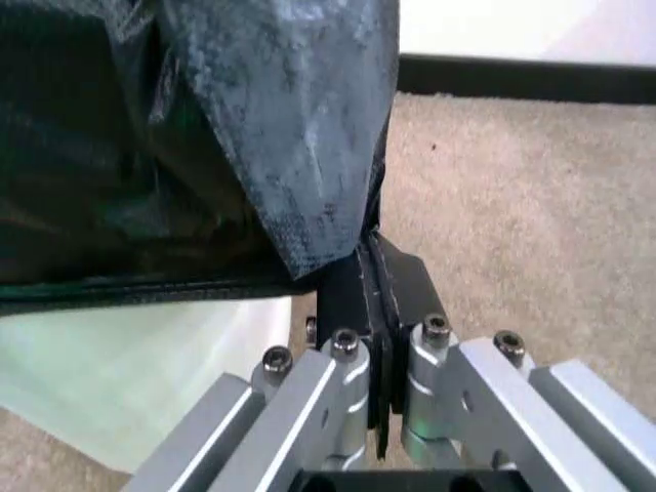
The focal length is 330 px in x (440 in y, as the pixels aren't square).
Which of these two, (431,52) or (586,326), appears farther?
(431,52)

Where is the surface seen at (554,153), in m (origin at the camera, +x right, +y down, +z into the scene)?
(0.341, -0.106, 0.492)

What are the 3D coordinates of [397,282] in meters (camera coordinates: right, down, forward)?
(0.024, 0.008, 0.108)

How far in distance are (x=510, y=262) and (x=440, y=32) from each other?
29.3 centimetres

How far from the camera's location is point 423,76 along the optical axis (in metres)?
0.54

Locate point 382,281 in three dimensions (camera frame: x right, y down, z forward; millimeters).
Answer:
(19, 8, 110)

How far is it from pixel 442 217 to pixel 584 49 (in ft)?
1.17

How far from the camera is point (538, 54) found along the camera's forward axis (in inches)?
20.87

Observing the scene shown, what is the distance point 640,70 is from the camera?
0.54 m

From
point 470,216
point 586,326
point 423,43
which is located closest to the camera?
point 586,326

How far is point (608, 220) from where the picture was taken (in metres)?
0.42

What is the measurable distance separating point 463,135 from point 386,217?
7.36 inches

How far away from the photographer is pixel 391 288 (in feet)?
0.35

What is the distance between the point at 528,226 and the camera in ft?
1.36

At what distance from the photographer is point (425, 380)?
0.09 m

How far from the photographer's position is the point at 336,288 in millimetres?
108

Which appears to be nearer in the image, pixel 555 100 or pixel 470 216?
pixel 470 216

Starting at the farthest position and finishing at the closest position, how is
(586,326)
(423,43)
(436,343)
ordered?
(423,43) > (586,326) > (436,343)

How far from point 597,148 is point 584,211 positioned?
12.8 cm

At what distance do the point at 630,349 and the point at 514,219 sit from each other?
0.496ft

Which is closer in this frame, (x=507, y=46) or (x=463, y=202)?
(x=463, y=202)

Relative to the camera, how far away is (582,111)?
21.69 inches

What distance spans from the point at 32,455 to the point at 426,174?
1.530 feet
